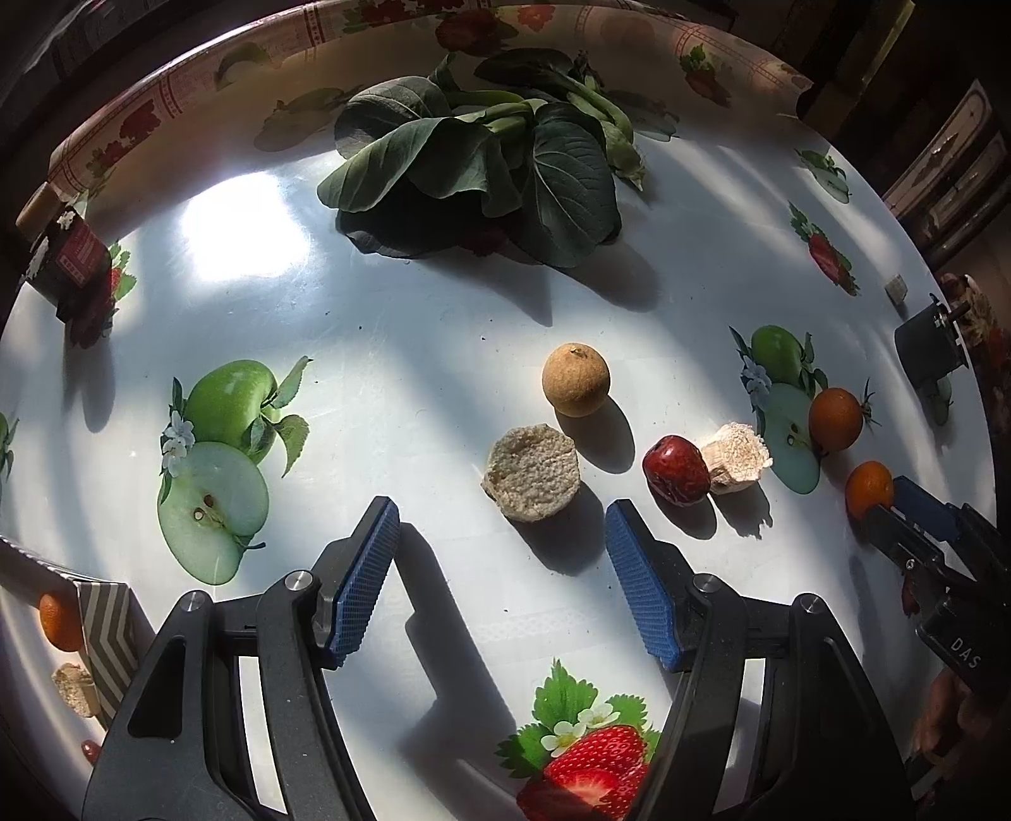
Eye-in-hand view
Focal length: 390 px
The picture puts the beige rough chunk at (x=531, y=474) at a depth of 116 millimetres.
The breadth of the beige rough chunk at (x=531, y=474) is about 30 millimetres.
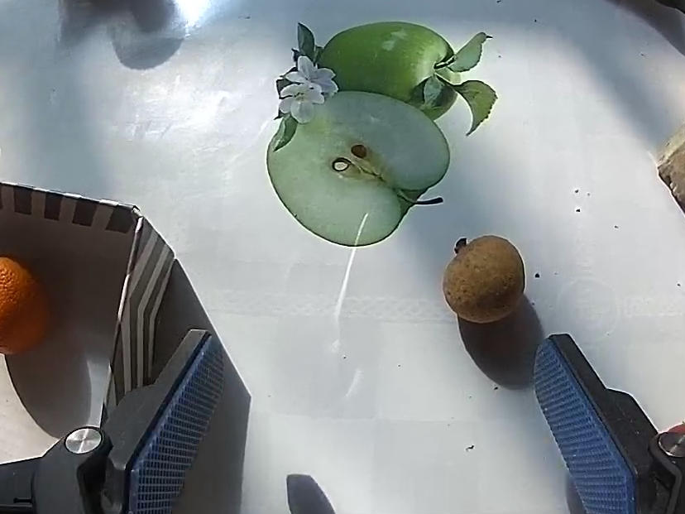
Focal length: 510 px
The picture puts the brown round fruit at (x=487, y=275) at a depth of 135 millimetres.
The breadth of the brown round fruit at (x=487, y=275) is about 23 millimetres.
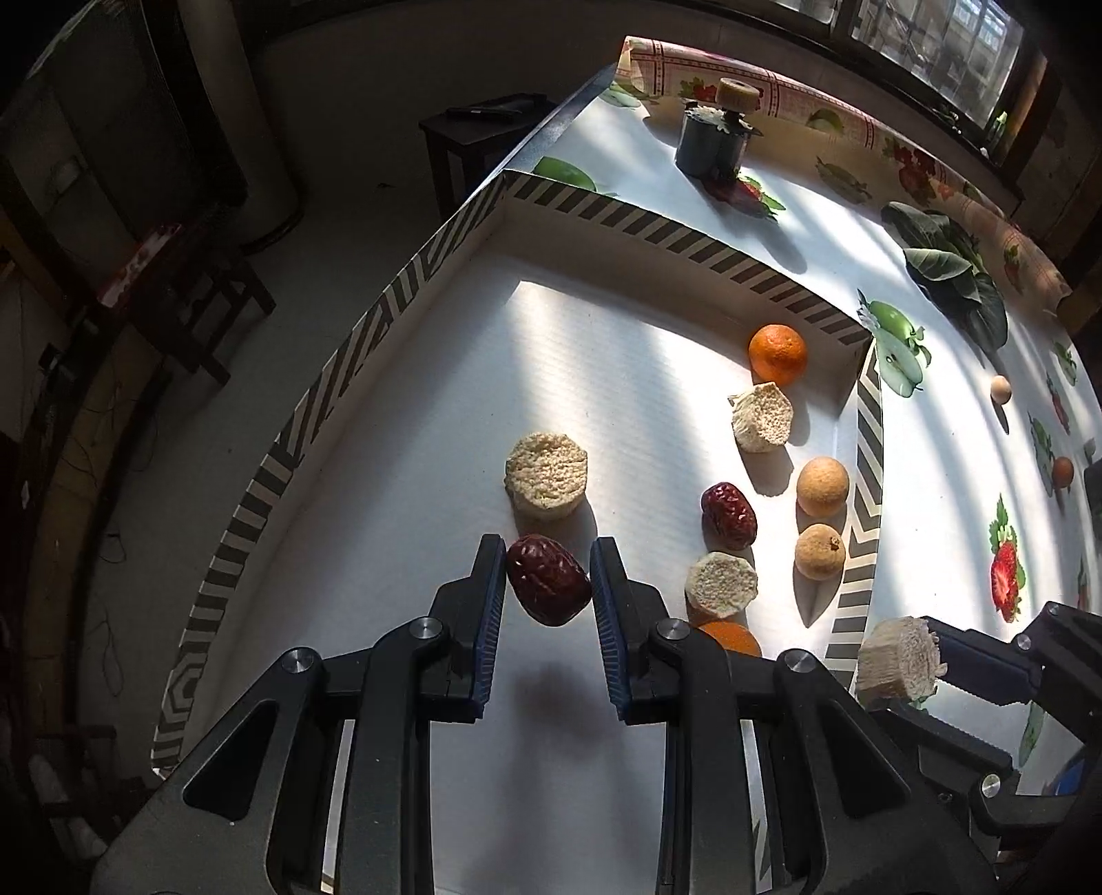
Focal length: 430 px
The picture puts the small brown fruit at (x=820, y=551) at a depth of 141 millimetres.
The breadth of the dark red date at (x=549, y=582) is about 27 millimetres.
